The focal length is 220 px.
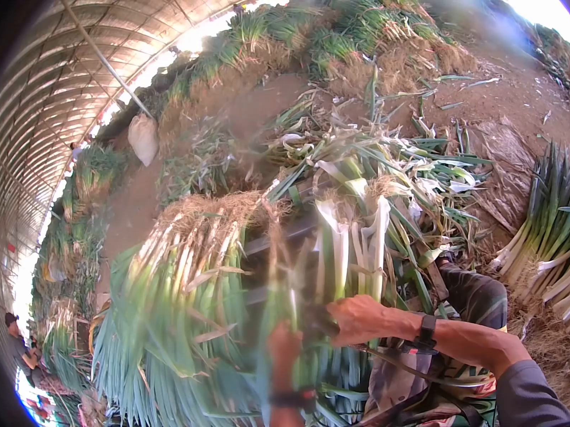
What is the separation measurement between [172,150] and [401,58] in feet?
7.383

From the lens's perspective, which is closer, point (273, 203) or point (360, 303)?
point (360, 303)

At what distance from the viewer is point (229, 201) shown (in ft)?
2.373

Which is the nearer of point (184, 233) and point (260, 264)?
point (184, 233)

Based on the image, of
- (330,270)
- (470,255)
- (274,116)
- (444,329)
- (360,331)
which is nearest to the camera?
(444,329)

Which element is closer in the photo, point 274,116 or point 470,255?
point 470,255

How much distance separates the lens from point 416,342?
0.836 ft

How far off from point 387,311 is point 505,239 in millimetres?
777

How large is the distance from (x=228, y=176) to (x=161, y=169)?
3.286 feet

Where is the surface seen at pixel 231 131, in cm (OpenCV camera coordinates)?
(-41.6, -62.6, 157.8)

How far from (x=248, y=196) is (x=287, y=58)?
1673mm

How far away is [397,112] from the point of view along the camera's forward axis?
1.112 m

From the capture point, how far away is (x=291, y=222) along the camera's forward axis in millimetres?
965

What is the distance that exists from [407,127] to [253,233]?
1018 mm

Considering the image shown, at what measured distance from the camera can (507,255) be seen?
1.528 feet

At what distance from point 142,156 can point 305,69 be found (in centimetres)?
208.5

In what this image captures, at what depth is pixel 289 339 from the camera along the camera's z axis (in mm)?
428

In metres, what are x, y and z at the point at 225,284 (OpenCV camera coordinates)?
(-0.183, 0.210, 0.624)

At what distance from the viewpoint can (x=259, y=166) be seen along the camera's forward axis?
4.080 ft

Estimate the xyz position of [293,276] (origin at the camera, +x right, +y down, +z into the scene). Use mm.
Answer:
(22, 177, 599)

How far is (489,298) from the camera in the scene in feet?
0.847

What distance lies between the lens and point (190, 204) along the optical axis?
67.7cm

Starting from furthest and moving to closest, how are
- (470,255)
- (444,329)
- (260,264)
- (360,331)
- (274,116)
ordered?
(274,116)
(260,264)
(470,255)
(360,331)
(444,329)
